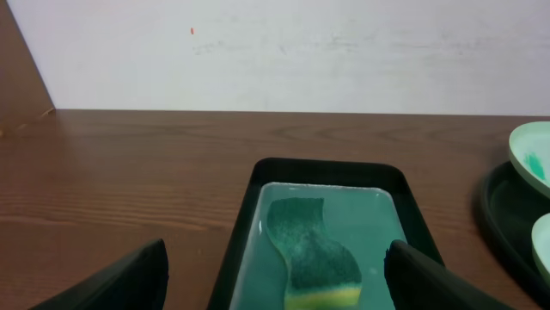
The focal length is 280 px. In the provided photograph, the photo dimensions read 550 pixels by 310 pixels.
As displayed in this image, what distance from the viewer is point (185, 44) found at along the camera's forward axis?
0.54 meters

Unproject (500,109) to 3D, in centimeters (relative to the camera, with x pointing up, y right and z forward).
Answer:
(9.7, 46.9, 58.0)

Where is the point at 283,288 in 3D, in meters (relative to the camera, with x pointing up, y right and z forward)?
(-0.122, 0.005, 0.257)

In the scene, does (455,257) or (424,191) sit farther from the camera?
(424,191)

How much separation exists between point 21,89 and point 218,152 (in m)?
0.45

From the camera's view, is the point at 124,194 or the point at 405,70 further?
the point at 405,70

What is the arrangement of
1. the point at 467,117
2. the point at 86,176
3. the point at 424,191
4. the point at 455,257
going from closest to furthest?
the point at 455,257 < the point at 424,191 < the point at 86,176 < the point at 467,117

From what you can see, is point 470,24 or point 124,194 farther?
point 470,24

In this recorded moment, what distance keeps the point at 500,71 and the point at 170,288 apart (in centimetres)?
67.0

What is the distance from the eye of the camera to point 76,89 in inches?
23.71

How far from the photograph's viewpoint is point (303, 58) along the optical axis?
1.772 feet

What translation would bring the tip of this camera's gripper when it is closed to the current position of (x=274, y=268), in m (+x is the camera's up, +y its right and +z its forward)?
(-0.077, -0.002, 0.181)

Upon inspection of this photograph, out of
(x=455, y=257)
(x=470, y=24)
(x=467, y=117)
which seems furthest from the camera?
(x=467, y=117)

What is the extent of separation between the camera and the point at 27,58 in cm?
56.7

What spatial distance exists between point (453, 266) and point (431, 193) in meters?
0.12

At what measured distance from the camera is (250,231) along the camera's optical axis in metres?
0.32

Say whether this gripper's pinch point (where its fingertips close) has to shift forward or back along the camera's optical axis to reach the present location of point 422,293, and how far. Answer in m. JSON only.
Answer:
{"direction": "back", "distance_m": 0.021}

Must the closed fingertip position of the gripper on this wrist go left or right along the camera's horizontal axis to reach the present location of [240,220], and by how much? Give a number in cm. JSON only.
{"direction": "left", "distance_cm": 4.2}

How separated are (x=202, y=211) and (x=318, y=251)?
15.4cm

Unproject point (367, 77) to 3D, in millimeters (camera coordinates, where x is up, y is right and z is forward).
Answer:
(155, 179, 555)

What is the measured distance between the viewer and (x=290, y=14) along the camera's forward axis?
0.50 metres

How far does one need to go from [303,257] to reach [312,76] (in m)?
0.38

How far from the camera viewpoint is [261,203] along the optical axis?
0.36 metres

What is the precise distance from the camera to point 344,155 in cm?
45.8

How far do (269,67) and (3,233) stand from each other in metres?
0.46

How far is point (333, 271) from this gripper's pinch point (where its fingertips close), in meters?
0.19

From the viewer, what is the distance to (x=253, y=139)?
0.51m
